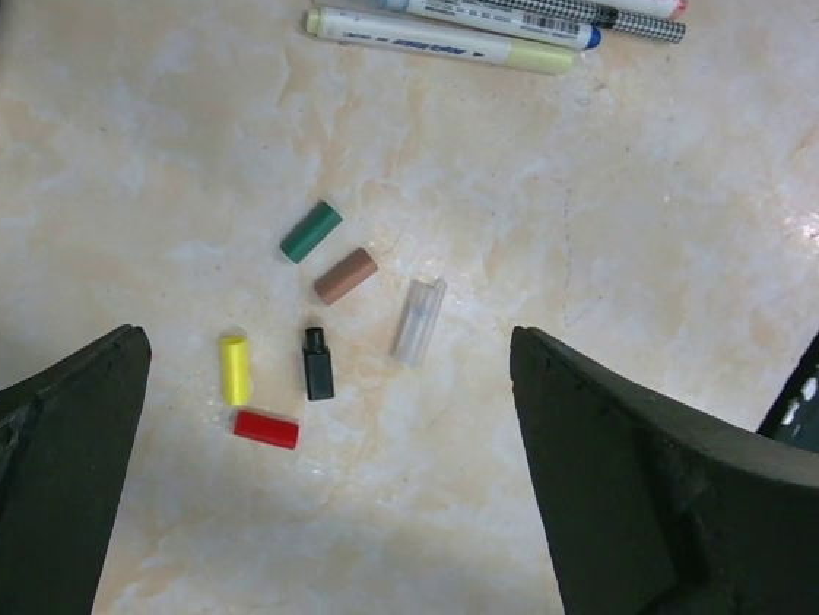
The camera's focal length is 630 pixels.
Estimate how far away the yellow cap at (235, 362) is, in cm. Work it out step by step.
Real size ~ 3.3 cm
Endpoints: (233, 334), (238, 404)
Apparent size = sqrt((238 - 233)**2 + (404 - 334)**2) = 70 px
Depth = focal length * real size / apparent size = 630 * 3.3 / 70 = 29.7 cm
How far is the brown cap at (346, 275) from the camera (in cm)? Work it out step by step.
Real size ~ 3.1 cm
Endpoints: (319, 297), (370, 256)
Apparent size = sqrt((370 - 319)**2 + (297 - 256)**2) = 65 px
Depth = focal length * real size / apparent size = 630 * 3.1 / 65 = 30.0 cm
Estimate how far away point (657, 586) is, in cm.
8.1
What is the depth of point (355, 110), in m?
0.292
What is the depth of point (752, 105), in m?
0.311
